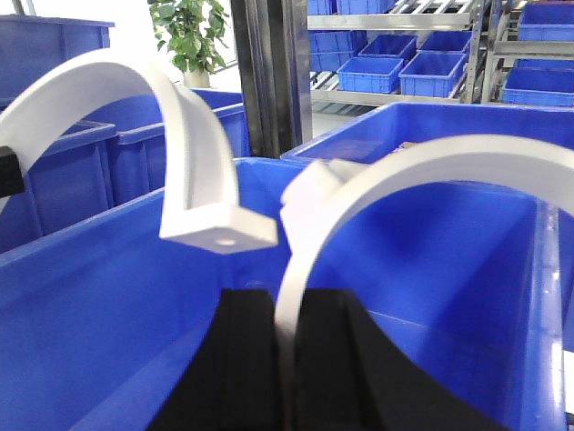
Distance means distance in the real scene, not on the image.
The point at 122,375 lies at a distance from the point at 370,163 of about 51.3 cm.
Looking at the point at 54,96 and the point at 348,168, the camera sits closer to the point at 348,168.
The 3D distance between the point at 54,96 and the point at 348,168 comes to 12.2 cm.
